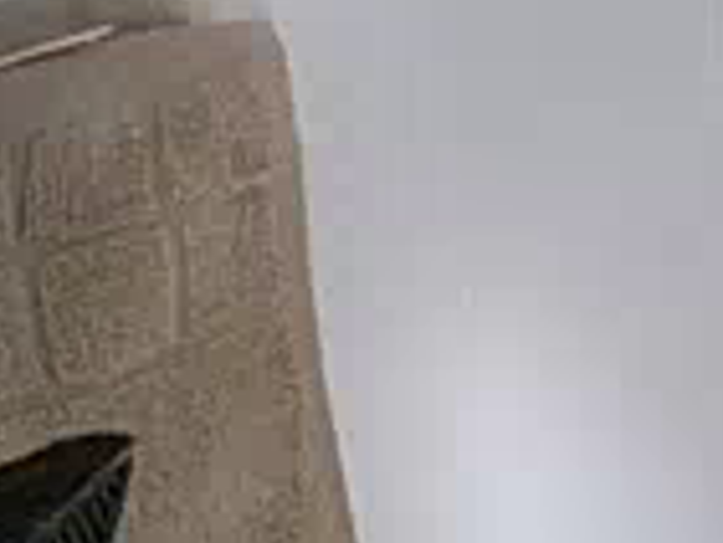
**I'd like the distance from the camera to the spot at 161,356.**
approximately 25.8 centimetres

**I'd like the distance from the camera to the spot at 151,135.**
approximately 25.0 centimetres

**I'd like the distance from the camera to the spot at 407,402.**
approximately 31.8 centimetres

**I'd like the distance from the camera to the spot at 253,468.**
approximately 27.5 centimetres

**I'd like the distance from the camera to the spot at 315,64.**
approximately 29.5 centimetres

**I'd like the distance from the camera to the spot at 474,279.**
approximately 33.0 centimetres

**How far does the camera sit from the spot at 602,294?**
approximately 36.1 centimetres

